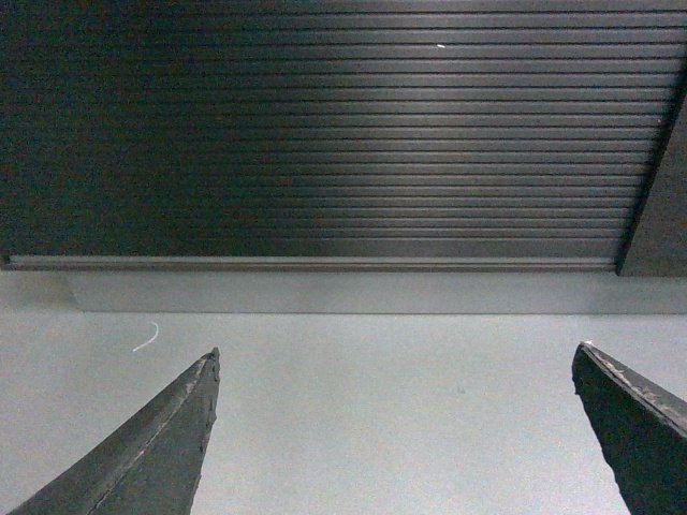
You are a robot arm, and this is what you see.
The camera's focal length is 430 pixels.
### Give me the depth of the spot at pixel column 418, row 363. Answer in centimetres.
91.5 centimetres

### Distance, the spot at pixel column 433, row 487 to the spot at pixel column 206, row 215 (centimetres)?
65.5 centimetres

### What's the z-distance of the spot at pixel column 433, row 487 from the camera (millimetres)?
675 millimetres

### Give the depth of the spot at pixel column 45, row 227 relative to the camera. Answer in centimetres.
90.7 centimetres

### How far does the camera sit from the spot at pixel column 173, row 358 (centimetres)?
92.6 centimetres

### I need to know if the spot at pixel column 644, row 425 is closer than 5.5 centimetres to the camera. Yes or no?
no

